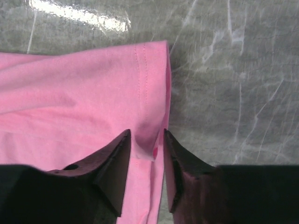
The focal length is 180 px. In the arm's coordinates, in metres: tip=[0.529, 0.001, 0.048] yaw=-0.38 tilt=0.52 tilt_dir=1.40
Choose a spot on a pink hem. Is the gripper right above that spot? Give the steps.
Pink hem: at (70, 93)
Where the gripper would land: (149, 127)
Gap right in the picture ≈ -0.073 m
Gap up in the picture ≈ 0.026 m
Picture right, in the arm's axes = (cos(yaw), sin(yaw)) = (cos(-0.38), sin(-0.38)) = (0.929, -0.371)
Picture up, in the arm's axes = (-sin(yaw), cos(yaw)) = (0.371, 0.929)
Move = gap right × picture right + gap up × picture up = -0.073 × (0.929, -0.371) + 0.026 × (0.371, 0.929) = (-0.058, 0.051) m
Goal = tip + move = (0.529, 0.001) + (-0.058, 0.051) = (0.471, 0.052) m
Distance to move = √((-0.058)² + 0.051²) = 0.077 m
Lined up (within 0.02 m)? 0.077 ≥ 0.02, so no
